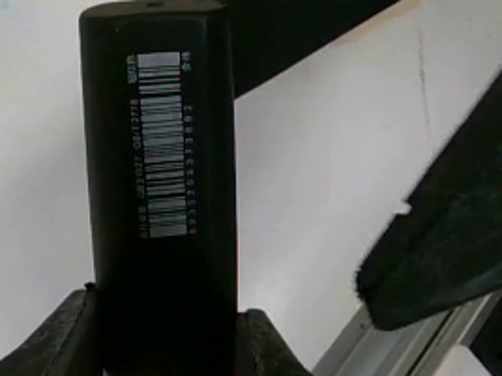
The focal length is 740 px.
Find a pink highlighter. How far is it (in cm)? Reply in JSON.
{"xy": [154, 55], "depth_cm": 11.6}
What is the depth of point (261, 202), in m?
0.414
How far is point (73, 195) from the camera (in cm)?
37.0
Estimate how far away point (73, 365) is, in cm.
11.0
